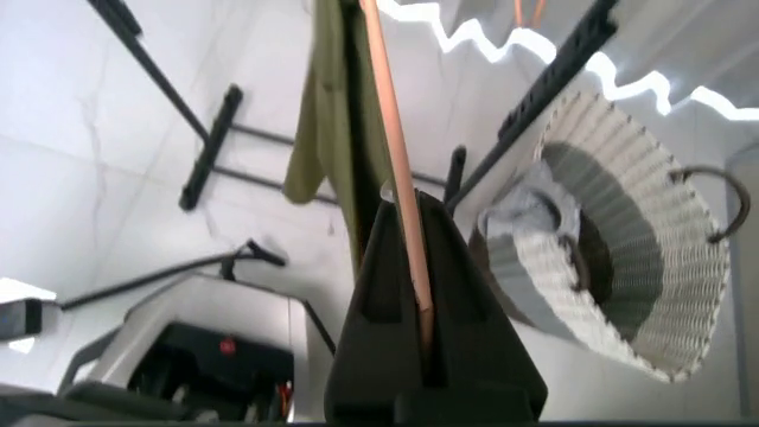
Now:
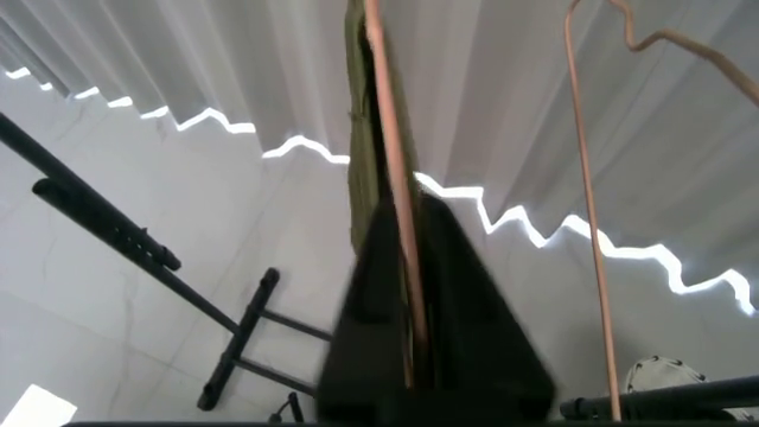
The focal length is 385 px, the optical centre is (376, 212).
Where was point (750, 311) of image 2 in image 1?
[665, 111]
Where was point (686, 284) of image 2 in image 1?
[617, 85]
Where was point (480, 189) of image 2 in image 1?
[436, 4]
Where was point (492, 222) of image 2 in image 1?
[448, 36]
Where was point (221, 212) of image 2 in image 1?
[173, 36]
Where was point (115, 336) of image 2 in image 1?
[84, 155]
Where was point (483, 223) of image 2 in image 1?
[439, 42]
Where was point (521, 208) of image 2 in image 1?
[475, 21]
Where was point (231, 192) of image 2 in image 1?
[181, 16]
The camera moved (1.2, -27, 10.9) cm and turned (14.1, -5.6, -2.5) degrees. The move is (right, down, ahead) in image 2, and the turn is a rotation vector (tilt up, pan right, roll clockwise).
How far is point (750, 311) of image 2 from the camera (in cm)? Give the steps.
Same point in image 1: (665, 111)
Lens distortion: too large to triangulate
Estimated depth ≈ 109.2 cm
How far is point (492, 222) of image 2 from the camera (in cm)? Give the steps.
Same point in image 1: (448, 36)
Lens distortion: small
Corrected for the turn = (448, 36) rotated by (-14.1, 5.6, 2.5) degrees = (486, 142)
Shift in y = 142 − 222 = -80 px
Pixels from centre = 142 − 212 = -70 px
Depth = (focal length × move down − pixels from centre × move ahead) ÷ shift = (385 × (-27) − (-70) × 10.9) ÷ (-80) = (-10395 − (-763)) ÷ (-80) = -9632 ÷ (-80) = 120.4 cm
